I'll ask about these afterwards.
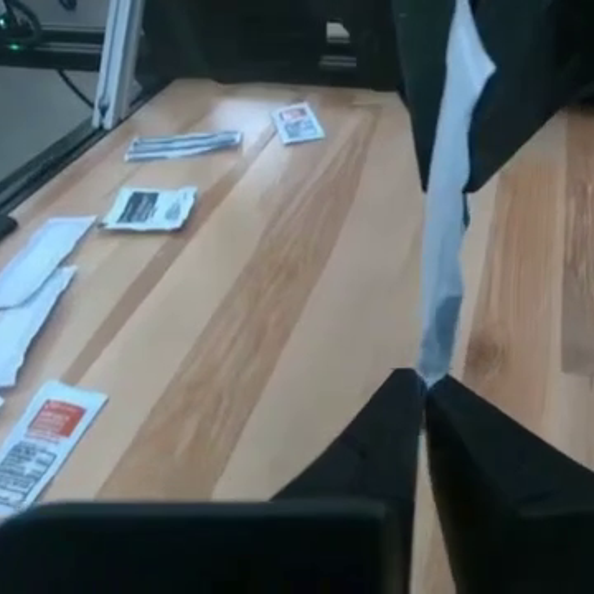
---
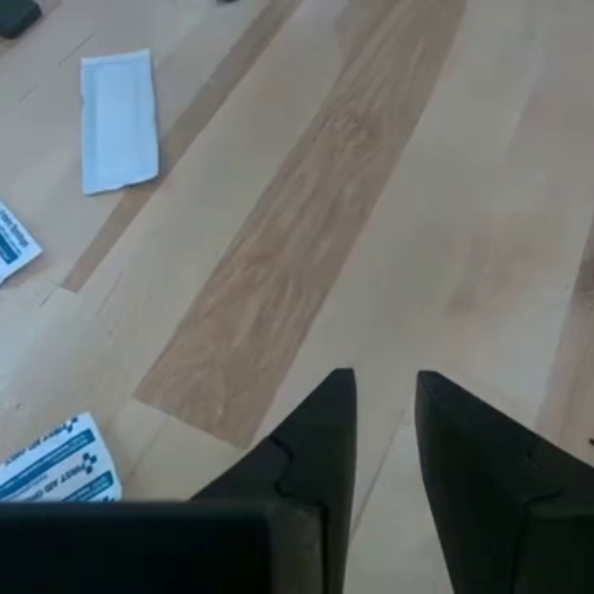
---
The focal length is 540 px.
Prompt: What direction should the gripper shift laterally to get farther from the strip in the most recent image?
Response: right

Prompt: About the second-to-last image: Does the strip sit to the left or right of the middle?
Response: left

